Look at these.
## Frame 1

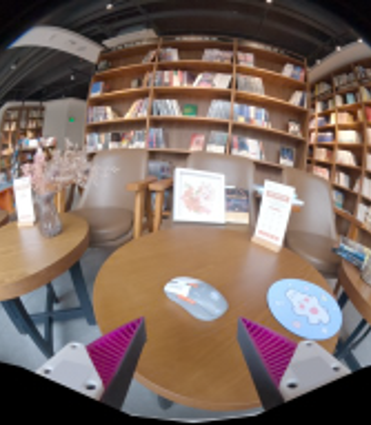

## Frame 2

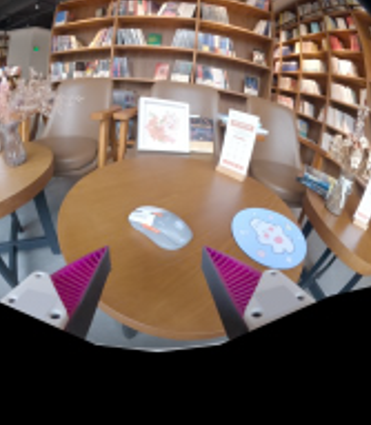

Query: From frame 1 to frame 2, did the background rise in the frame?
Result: Yes
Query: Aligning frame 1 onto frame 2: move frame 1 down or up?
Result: Up
